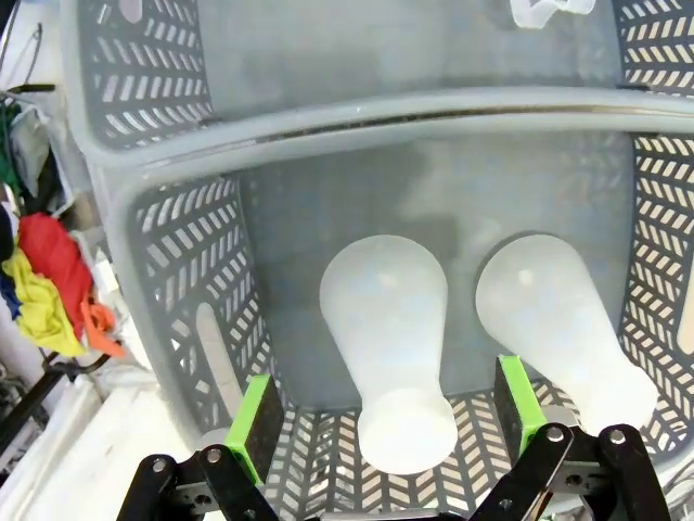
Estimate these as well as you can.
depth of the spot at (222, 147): 12 cm.
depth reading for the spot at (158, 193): 15 cm.
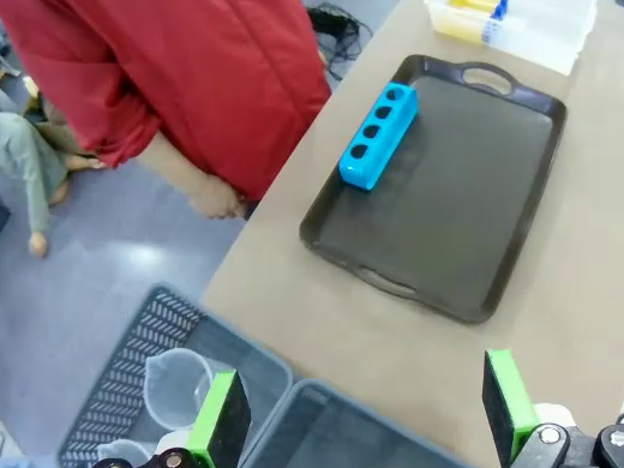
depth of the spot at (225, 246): 177 cm.
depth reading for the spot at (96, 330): 176 cm.
